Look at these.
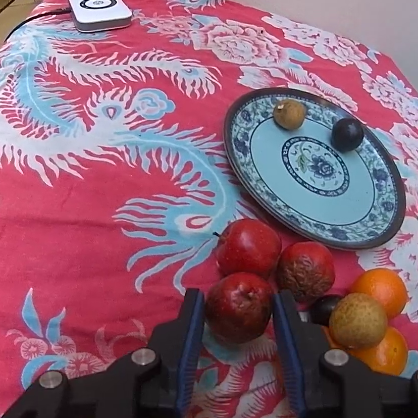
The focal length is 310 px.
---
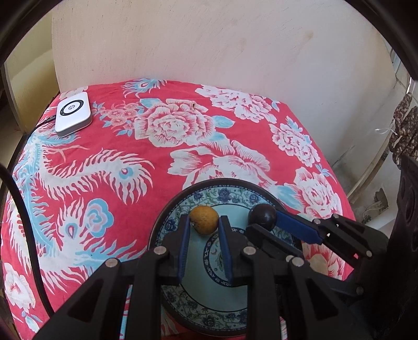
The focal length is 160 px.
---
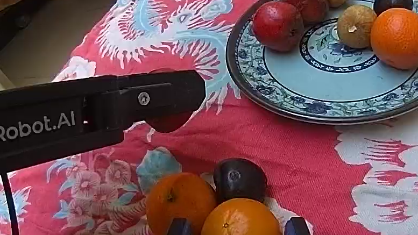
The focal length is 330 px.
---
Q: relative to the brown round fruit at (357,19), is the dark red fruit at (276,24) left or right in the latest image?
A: left
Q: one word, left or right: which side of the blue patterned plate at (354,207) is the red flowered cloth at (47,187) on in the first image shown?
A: left
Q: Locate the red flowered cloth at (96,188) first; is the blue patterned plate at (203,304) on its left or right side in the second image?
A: right
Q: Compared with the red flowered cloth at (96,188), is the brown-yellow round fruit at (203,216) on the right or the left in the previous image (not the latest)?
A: right
